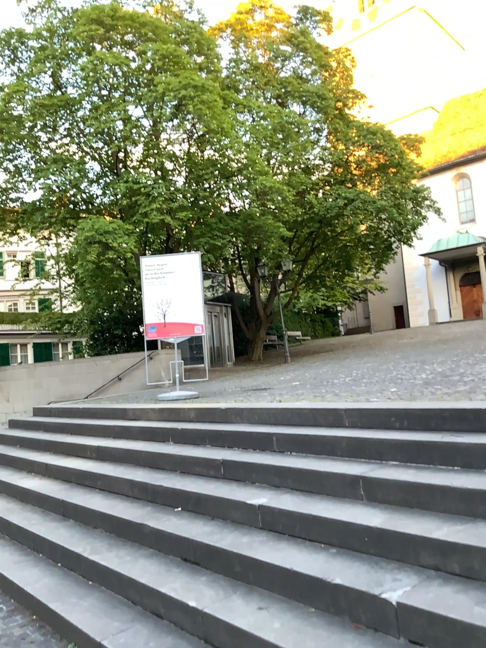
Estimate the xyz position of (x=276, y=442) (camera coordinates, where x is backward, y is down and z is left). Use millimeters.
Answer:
(-4020, 943, -255)

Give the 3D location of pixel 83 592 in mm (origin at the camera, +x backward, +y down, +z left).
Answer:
(-3291, 1687, 970)

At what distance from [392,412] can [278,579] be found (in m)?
1.42

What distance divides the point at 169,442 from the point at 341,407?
1722mm

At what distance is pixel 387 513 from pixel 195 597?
1.05 m

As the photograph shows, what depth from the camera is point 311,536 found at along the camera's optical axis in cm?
288

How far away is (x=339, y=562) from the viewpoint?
100 inches

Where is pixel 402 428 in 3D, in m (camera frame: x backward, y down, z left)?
(-3.46, 0.71, -1.03)

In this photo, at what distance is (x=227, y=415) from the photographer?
4730 millimetres

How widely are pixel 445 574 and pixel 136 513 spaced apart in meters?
2.31

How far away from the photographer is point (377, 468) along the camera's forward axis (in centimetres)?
315

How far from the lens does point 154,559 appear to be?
3303mm

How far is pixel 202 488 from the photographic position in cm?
375

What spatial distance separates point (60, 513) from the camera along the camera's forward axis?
440 centimetres

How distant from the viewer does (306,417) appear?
4121mm

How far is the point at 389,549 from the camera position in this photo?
2525mm
